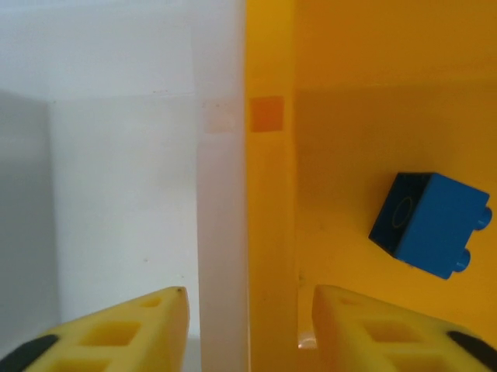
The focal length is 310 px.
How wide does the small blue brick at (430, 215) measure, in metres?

0.032 m

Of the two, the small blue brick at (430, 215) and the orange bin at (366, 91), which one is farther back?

the orange bin

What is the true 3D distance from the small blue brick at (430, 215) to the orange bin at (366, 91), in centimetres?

5.8 cm

